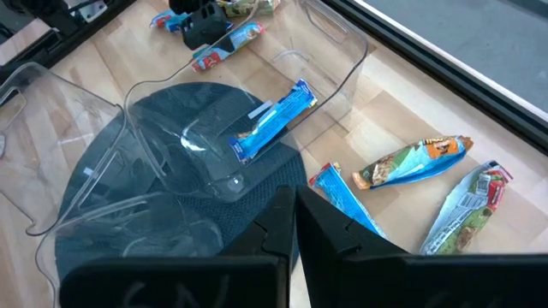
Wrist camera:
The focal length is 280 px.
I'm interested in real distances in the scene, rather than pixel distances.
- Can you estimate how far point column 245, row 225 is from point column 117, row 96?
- 338 millimeters.
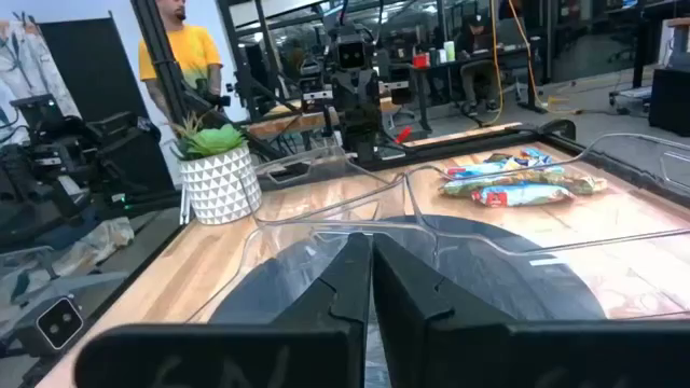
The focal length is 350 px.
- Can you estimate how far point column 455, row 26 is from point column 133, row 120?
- 4310 millimeters.
